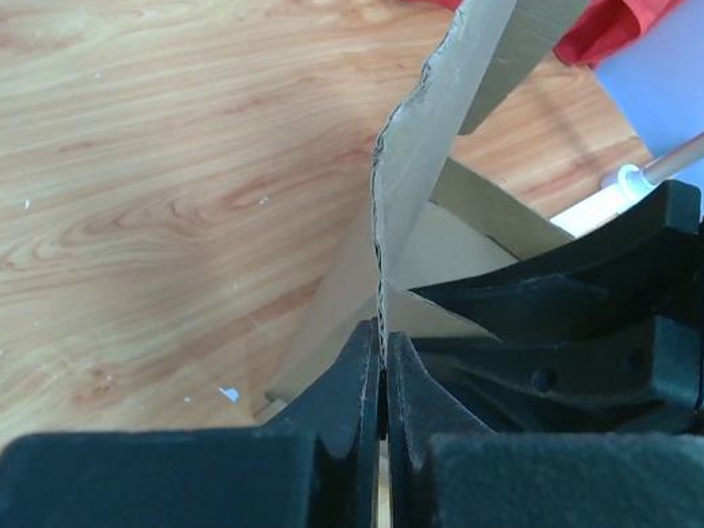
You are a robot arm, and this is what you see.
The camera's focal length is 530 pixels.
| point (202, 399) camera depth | 36.5 centimetres |
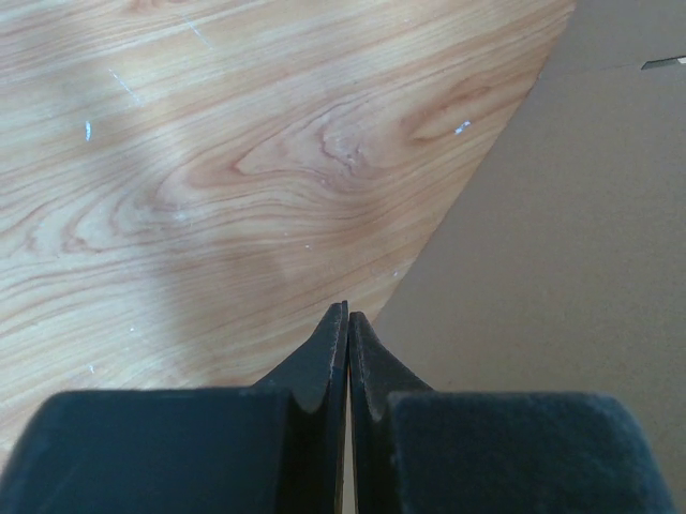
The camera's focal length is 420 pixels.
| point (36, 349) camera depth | 18.0 centimetres |
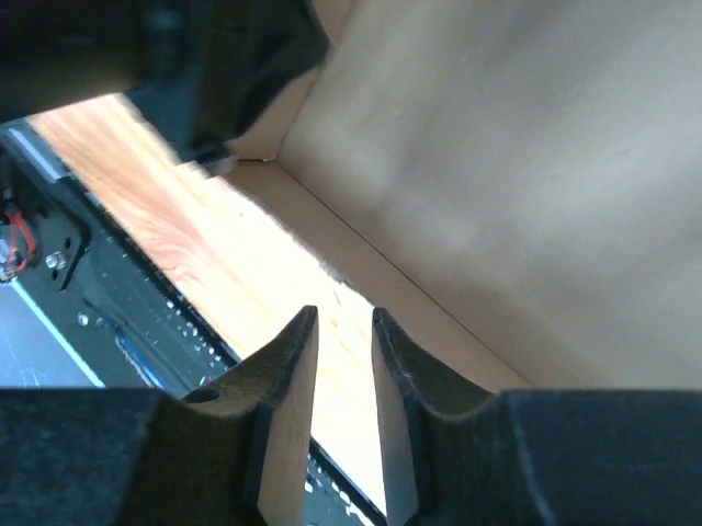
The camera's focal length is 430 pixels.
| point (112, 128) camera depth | 29.0 centimetres |
